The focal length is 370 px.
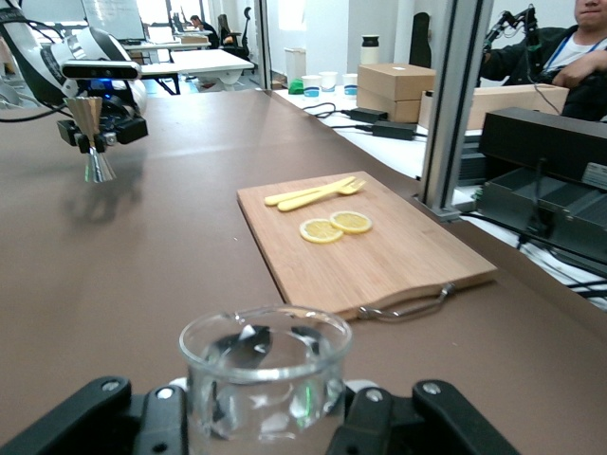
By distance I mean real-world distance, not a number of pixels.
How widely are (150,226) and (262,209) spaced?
16.9 centimetres

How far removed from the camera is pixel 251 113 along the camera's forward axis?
1190 mm

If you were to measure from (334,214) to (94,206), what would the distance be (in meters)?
0.41

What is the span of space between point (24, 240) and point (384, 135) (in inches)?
31.02

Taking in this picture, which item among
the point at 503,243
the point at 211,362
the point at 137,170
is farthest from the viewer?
the point at 137,170

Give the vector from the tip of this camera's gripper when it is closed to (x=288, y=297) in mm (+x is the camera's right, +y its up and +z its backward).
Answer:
(-7, -11, -216)

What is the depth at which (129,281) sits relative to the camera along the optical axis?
1.423ft

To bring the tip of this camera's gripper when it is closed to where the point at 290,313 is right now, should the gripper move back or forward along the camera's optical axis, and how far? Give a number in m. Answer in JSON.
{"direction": "forward", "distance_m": 0.028}

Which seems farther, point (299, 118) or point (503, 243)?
point (299, 118)

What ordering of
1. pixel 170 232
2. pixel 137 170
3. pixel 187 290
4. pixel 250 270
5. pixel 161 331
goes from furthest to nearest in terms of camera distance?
pixel 137 170
pixel 170 232
pixel 250 270
pixel 187 290
pixel 161 331

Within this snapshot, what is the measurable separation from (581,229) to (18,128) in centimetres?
138.0

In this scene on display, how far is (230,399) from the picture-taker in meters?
0.11

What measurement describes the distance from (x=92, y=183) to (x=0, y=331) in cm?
39.4

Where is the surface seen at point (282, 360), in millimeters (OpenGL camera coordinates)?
(-10, -54, -150)

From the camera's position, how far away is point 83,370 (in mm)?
323

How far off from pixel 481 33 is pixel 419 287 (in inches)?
12.53

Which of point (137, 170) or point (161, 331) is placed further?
point (137, 170)

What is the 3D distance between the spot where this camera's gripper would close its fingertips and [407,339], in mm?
217

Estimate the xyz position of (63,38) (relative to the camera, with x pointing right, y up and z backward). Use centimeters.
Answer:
(-41.1, 32.3, -61.5)

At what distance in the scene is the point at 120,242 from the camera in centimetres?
50.9

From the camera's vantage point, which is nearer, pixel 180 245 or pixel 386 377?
pixel 386 377

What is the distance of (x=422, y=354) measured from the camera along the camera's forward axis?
33.3 centimetres

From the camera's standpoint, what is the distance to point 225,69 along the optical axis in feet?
8.35

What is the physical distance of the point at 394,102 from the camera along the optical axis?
102.2 centimetres

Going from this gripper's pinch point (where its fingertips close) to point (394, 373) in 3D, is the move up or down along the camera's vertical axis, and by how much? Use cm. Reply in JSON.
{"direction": "down", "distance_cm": 6.5}

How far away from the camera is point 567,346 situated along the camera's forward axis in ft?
1.11

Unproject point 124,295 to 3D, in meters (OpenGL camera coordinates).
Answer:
(-0.204, -0.075, -0.411)
